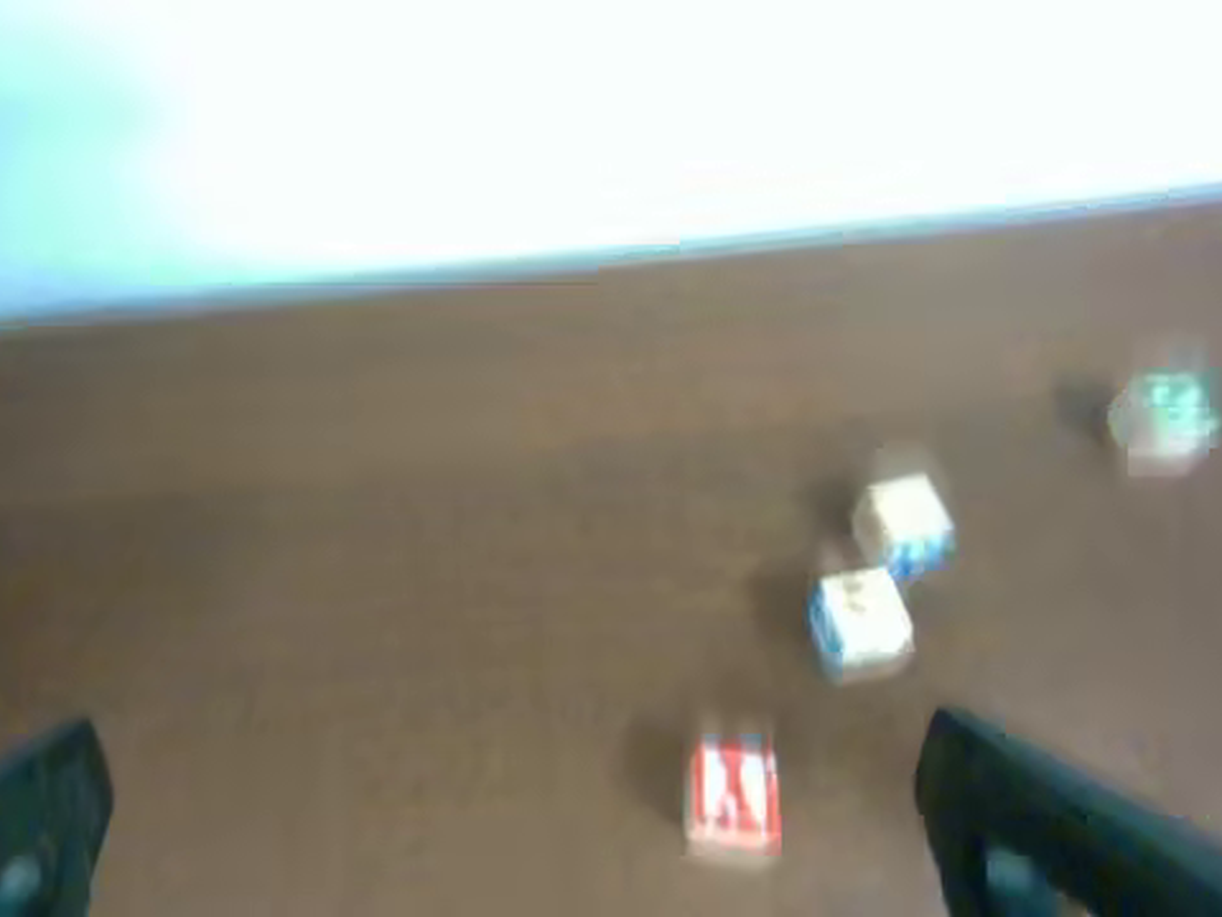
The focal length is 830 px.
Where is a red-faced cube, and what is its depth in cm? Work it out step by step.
Pixel: (734, 790)
Edge pixels: (733, 737), (733, 854)
Apparent size = 854 - 737 = 117 px
Physical size: about 4.6 cm
Distance from the camera = focal length * physical size / apparent size = 830 * 4.6 / 117 = 32.6 cm
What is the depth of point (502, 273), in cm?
52.3
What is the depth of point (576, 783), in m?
0.34
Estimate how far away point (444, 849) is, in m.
0.33
